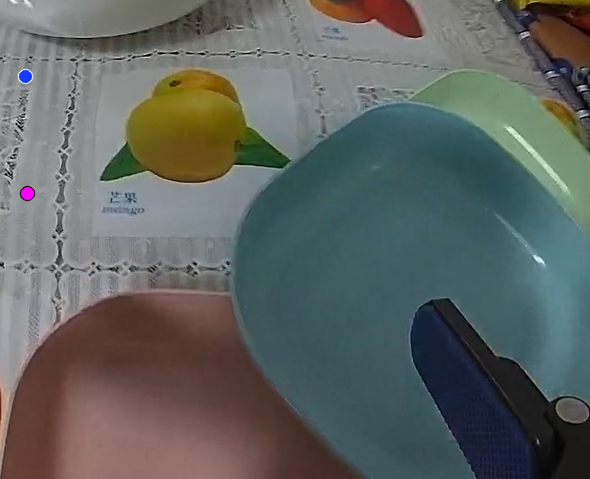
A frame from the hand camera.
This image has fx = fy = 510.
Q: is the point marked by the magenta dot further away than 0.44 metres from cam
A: nope
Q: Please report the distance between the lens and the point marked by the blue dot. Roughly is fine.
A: approximately 0.22 metres
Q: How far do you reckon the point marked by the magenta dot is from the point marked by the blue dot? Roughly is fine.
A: approximately 0.07 metres
